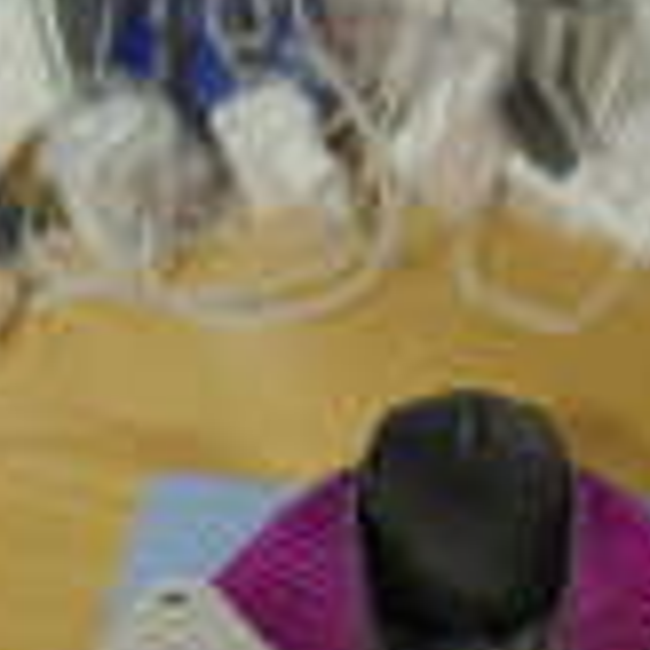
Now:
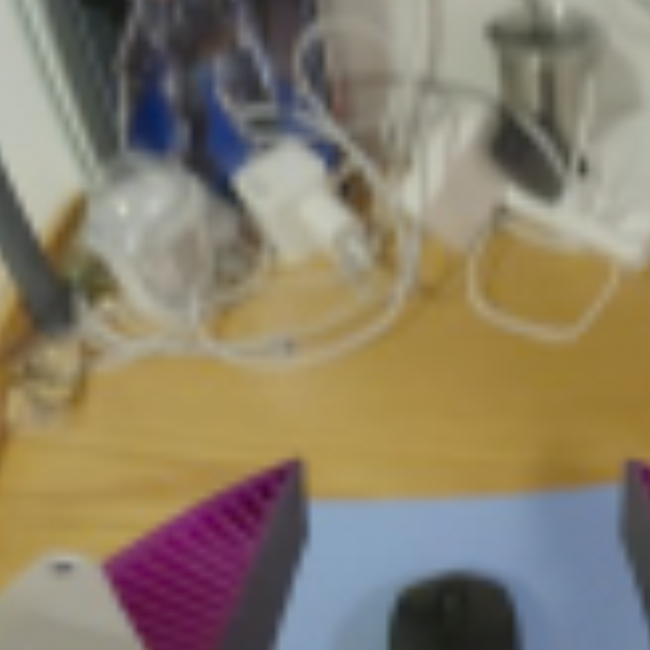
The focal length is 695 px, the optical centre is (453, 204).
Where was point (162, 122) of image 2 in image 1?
[145, 47]
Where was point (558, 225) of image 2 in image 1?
[565, 205]
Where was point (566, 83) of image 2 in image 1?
[590, 49]
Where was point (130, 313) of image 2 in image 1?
[78, 247]
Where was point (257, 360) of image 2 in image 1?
[209, 314]
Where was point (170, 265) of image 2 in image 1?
[125, 196]
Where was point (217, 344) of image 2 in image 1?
[167, 291]
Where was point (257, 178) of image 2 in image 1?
[237, 115]
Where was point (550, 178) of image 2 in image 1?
[564, 150]
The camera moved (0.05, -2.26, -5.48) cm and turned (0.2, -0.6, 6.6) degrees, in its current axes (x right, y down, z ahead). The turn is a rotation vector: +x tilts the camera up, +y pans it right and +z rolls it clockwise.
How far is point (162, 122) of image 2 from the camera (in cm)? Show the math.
Match in image 1: (145, 47)
Lens distortion: too large to triangulate
Depth ~ 53.1 cm
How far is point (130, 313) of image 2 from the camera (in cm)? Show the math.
Match in image 1: (78, 247)
Lens distortion: too large to triangulate
Depth ~ 48.5 cm
